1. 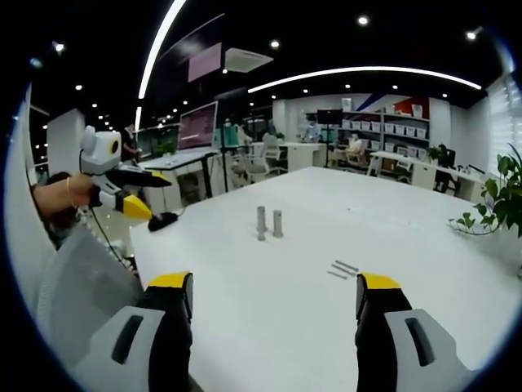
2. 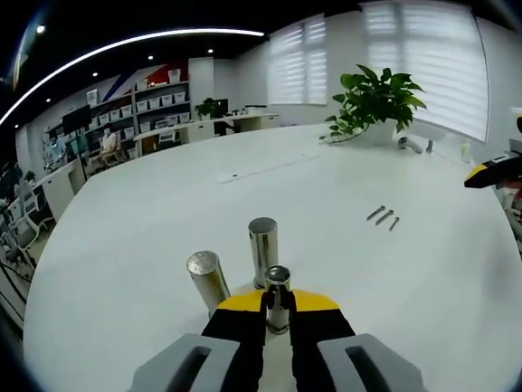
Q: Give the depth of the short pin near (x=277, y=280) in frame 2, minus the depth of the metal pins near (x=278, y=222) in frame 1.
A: -0.310m
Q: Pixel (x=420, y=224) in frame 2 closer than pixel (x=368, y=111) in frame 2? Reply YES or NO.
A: YES
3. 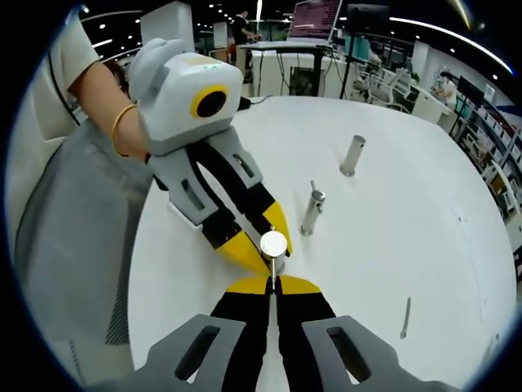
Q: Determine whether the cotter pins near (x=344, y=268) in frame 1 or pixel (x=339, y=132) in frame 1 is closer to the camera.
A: the cotter pins near (x=344, y=268) in frame 1
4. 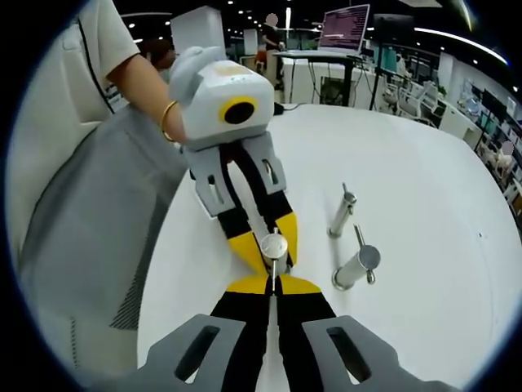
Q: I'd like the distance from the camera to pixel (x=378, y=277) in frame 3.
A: 0.155m
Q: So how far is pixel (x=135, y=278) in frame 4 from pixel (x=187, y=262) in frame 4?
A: 0.097m
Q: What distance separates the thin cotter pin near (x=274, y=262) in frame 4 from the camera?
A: 0.115m
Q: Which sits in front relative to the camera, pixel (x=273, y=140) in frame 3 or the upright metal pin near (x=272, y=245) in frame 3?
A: the upright metal pin near (x=272, y=245) in frame 3
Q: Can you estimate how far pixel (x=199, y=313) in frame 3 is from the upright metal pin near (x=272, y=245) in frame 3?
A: 0.110m
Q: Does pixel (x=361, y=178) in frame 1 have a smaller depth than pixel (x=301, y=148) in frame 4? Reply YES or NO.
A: NO
